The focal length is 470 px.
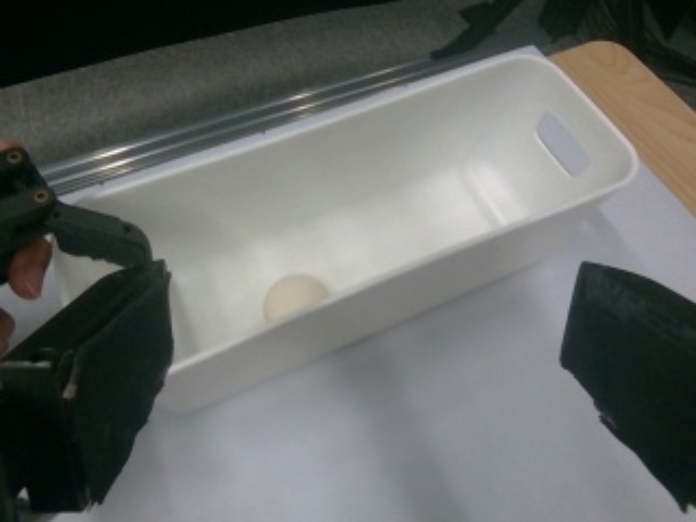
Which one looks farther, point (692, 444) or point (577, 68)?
point (577, 68)

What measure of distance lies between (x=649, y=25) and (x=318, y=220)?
1339 mm

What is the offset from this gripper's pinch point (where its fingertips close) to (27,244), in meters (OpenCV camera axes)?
(-0.129, -0.013, 0.066)

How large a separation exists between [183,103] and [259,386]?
1.197m

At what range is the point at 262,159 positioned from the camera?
0.247 m

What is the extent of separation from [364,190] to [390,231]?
34 mm

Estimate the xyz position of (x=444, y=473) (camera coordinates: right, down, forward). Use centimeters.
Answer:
(5.2, 11.5, 26.0)

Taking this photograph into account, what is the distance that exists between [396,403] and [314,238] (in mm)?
119

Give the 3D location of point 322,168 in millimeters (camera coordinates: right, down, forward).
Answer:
(-15, -54, 277)

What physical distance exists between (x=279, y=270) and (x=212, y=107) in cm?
110.5

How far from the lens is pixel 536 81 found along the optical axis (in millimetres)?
279

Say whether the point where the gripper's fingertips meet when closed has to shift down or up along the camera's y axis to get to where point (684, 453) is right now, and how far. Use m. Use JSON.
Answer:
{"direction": "down", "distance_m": 0.021}

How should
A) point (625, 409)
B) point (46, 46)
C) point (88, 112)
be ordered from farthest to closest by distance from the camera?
point (88, 112)
point (46, 46)
point (625, 409)

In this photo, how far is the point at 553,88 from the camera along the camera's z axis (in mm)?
272

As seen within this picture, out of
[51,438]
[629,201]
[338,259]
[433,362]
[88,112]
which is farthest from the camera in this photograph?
[88,112]

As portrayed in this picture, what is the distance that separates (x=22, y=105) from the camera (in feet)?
4.127

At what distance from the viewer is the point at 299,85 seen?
1.316 metres

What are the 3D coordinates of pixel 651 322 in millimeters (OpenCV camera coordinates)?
(45, 9, 73)

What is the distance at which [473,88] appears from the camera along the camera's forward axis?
27.9 centimetres

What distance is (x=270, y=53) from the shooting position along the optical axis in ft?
4.485

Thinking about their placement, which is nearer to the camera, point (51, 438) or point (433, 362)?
point (51, 438)

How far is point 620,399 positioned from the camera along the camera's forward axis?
3.15 inches

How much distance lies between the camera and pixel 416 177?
33.3 centimetres

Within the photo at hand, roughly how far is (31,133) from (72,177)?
0.713 feet

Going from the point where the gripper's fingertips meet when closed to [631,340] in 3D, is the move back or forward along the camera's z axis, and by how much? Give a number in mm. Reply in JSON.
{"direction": "back", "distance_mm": 36}

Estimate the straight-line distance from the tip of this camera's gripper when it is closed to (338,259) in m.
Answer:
0.203

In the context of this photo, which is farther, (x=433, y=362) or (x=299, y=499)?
(x=433, y=362)
